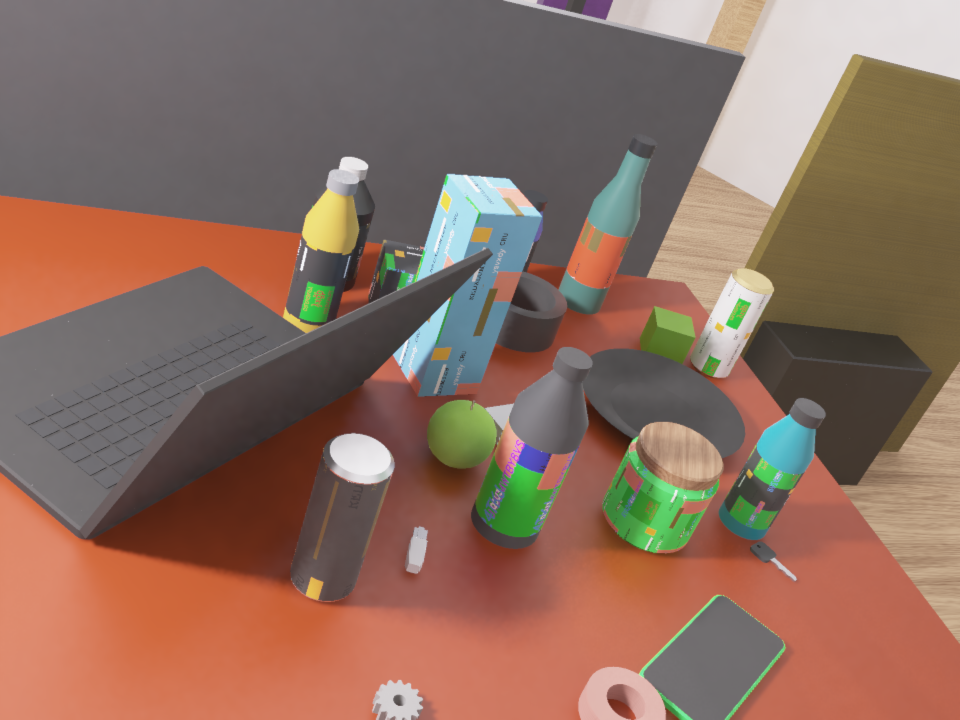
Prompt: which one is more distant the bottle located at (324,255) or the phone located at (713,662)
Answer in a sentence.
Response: It would be the bottle.

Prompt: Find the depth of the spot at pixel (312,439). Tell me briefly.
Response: 0.941 m.

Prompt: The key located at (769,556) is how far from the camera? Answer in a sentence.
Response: I'd estimate 0.996 m.

